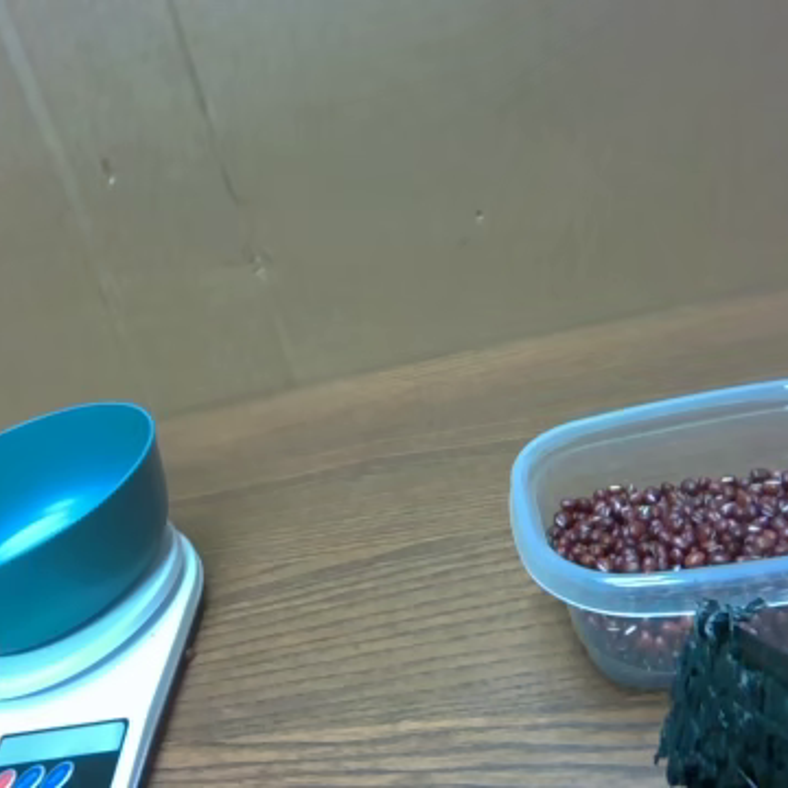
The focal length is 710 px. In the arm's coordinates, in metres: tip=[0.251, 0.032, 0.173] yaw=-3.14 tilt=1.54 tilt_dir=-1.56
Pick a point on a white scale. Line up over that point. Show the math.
White scale: at (93, 712)
Where the gripper would land: below the image
Error right in the image ≈ -0.166 m
Error up in the image ≈ 0.157 m
Image right, in the arm's axes = (cos(yaw), sin(yaw)) = (cos(-3.14), sin(-3.14)) = (-1.000, -0.002)
Image up, in the arm's axes = (-sin(yaw), cos(yaw)) = (0.002, -1.000)
Move = error right × image right + error up × image up = -0.166 × (-1.000, -0.002) + 0.157 × (0.002, -1.000) = (0.166, -0.157) m
New position = tip + move = (0.251, 0.032) + (0.166, -0.157) = (0.417, -0.125) m
Length of the move = √(0.166² + (-0.157)²) = 0.228 m
Lined up already (within 0.02 m)? 0.228 ≥ 0.02, so no
